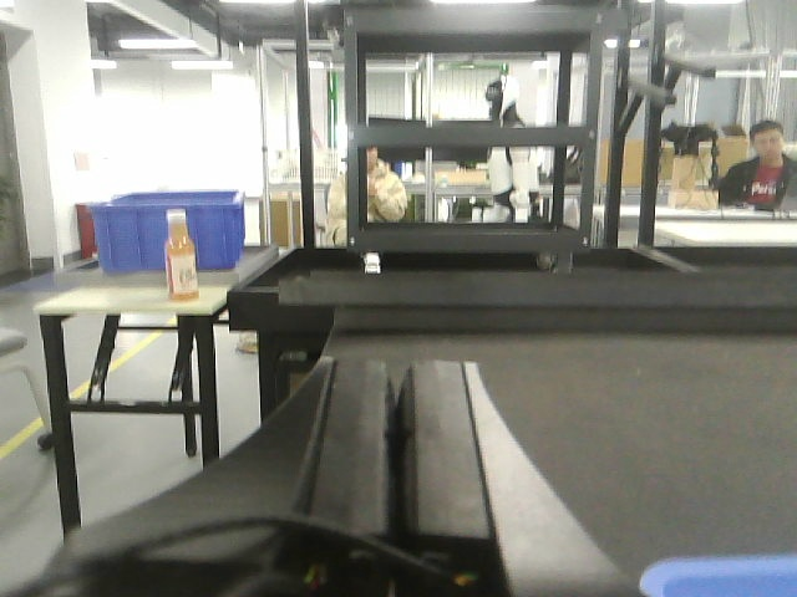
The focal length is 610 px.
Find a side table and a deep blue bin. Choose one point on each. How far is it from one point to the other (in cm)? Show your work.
Side table: pixel (138, 300), depth ≈ 125.2 cm
Deep blue bin: pixel (168, 229), depth ≈ 124.6 cm
Offset across the image ≈ 15.6 cm
Depth offset = 125.2 - 124.6 = 0.6 cm
Distance = sqrt(offset across the image^2 + depth offset^2) = sqrt(15.6^2 + 0.6^2) = 15.6 cm
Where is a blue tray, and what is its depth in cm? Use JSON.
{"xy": [725, 576], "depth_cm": 36.2}
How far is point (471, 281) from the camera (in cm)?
94.2
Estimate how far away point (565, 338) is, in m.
0.909
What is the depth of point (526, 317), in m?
0.942
